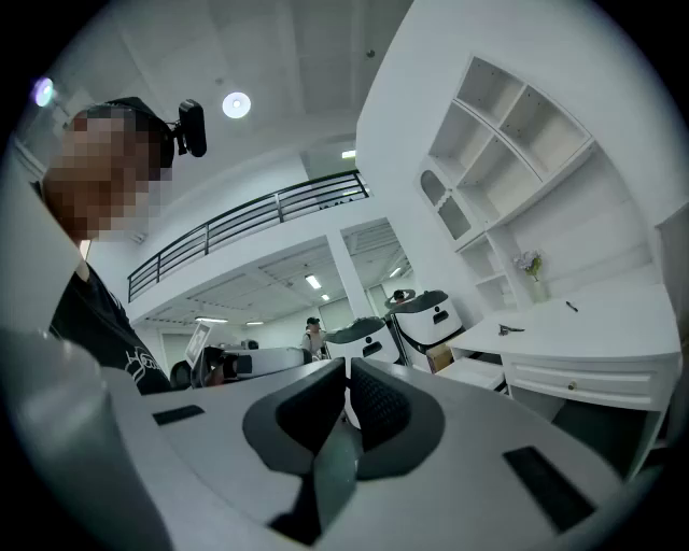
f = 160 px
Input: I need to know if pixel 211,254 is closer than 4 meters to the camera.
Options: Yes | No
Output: Yes
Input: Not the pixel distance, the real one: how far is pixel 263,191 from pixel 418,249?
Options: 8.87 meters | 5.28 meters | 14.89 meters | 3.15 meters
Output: 3.15 meters
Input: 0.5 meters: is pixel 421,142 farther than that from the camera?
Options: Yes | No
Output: Yes
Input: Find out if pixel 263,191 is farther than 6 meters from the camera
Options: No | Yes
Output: No
